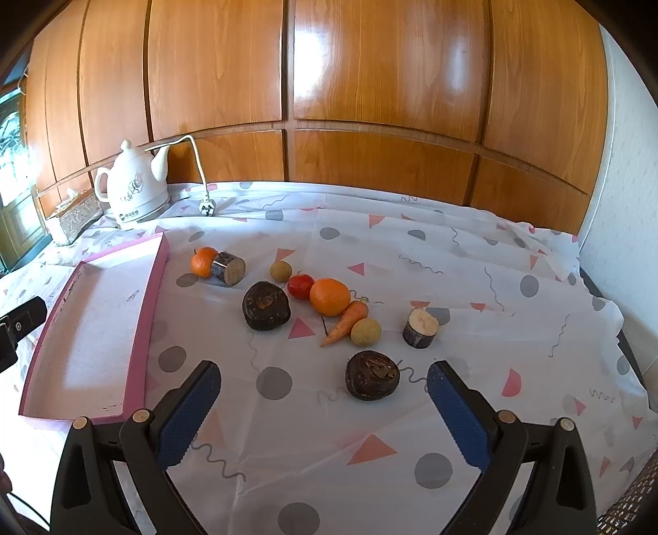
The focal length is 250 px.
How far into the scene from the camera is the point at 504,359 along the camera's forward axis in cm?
21.2

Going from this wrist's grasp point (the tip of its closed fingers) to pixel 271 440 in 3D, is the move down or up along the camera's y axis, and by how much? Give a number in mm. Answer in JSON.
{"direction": "down", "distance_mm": 76}

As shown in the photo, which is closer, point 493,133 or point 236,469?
point 236,469

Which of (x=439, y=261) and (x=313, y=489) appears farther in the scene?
(x=439, y=261)

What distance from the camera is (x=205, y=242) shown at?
360mm

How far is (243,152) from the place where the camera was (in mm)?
474

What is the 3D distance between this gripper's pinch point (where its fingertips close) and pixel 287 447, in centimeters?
8.8

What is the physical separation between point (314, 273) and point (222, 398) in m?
0.188

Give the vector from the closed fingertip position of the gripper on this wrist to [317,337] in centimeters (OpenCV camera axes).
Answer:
(-0.7, 1.1, 11.1)

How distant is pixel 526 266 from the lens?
1.104 feet

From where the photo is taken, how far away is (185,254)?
1.107 ft

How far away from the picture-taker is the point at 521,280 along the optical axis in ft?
0.887

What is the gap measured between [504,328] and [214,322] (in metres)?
0.333

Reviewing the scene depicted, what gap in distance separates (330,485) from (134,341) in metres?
0.198

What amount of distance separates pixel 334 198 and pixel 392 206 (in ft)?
0.367

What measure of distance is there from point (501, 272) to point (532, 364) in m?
0.138

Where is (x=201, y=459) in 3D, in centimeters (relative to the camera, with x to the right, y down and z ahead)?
(-9.0, 12.6, 13.9)

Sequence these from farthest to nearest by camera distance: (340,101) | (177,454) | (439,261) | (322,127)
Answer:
(322,127) > (340,101) > (439,261) > (177,454)

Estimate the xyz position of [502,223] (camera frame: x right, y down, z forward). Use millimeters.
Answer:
(387, -139, 434)

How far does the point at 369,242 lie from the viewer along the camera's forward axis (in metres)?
0.373

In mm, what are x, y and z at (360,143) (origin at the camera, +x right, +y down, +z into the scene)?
(73, -281, 432)

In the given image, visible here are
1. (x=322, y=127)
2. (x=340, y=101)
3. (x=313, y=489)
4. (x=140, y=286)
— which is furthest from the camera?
(x=322, y=127)

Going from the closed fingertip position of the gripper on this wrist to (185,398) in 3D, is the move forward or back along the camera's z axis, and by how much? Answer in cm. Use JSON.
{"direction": "back", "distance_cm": 5.3}

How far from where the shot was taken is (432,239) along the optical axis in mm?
370

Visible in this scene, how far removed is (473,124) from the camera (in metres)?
0.352

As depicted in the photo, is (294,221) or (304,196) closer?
(294,221)

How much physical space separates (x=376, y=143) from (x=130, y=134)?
2.147ft
